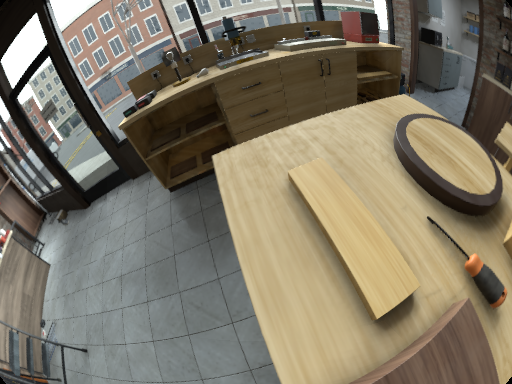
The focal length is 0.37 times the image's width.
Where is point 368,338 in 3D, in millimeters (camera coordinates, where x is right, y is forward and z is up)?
(128, 144, -167)

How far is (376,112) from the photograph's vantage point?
0.417 meters

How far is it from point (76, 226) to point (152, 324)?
231.0cm

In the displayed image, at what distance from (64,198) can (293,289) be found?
12.227 ft

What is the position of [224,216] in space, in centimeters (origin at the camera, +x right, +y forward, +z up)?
(-24.0, 143.0, -18.7)

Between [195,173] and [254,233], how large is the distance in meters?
1.531

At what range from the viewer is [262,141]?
43.3cm

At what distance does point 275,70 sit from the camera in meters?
1.228

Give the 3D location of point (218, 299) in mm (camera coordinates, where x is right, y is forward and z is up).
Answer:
(-228, 1014, -653)

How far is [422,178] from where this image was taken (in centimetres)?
23.6

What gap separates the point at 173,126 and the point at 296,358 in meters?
1.988

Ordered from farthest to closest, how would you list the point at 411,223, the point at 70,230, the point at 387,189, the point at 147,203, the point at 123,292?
1. the point at 70,230
2. the point at 147,203
3. the point at 123,292
4. the point at 387,189
5. the point at 411,223

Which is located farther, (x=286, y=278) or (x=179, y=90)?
(x=179, y=90)

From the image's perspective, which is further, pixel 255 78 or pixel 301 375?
pixel 255 78

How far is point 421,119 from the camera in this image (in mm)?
315

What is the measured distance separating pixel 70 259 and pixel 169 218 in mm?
1806

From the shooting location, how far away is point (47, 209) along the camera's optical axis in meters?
2.642

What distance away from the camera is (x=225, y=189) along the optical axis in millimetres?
357

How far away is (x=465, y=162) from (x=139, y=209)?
2285 mm

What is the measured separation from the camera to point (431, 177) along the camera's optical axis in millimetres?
218

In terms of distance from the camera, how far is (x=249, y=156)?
406mm

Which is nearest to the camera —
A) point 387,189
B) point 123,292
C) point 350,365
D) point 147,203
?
point 350,365
